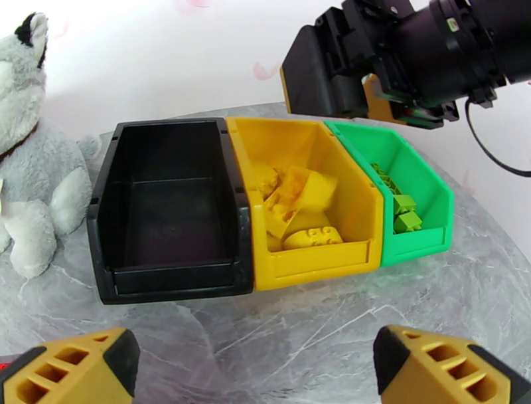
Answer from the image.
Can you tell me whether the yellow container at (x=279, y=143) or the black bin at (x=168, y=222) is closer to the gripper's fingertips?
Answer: black bin
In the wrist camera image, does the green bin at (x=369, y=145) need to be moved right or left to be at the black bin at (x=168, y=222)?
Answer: left
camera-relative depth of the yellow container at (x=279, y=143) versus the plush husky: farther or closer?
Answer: farther
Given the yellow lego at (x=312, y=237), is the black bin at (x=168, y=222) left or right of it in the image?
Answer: left
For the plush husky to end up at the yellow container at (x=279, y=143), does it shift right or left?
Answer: right
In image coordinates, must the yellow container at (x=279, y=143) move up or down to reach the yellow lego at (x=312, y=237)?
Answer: down
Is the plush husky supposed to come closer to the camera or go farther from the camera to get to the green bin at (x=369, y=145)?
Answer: farther
